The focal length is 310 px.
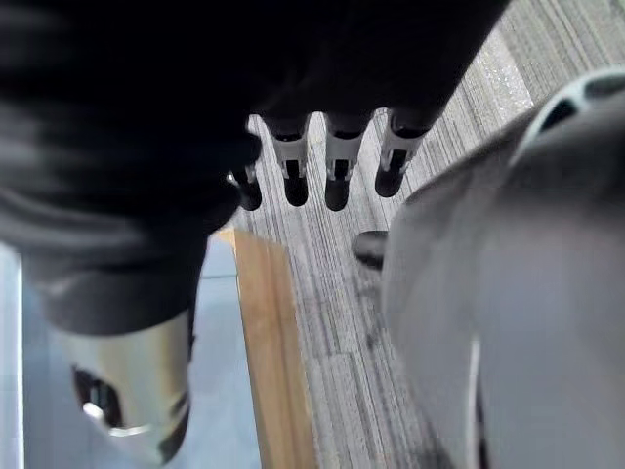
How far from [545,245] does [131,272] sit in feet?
0.329

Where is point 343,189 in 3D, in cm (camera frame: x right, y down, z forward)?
(2.8, -3.8, 19.0)

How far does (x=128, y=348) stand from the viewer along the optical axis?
79 millimetres

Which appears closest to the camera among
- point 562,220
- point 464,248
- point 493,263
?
point 562,220

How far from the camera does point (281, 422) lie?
50.6 cm

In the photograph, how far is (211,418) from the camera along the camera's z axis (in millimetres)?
356

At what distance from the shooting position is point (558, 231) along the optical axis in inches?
3.00

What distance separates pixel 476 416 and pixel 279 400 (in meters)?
0.463

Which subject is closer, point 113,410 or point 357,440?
point 113,410

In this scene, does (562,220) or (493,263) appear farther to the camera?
(493,263)

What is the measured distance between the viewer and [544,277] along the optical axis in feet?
0.251

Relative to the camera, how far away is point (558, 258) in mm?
74

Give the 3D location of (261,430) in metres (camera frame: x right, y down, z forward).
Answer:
(-0.053, 0.257, 0.444)

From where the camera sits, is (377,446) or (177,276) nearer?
(177,276)

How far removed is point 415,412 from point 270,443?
27.7 cm

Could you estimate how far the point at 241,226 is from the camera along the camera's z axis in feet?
2.445

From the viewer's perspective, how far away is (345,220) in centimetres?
65.4

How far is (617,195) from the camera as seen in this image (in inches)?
2.49

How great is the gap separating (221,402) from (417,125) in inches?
15.03

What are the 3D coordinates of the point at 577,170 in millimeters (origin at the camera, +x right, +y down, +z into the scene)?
(67, -19, 73)

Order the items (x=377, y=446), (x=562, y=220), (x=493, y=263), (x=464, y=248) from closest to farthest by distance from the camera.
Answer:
(x=562, y=220)
(x=493, y=263)
(x=464, y=248)
(x=377, y=446)

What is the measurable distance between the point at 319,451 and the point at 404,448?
16.4cm

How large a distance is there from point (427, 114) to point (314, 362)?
1.974ft
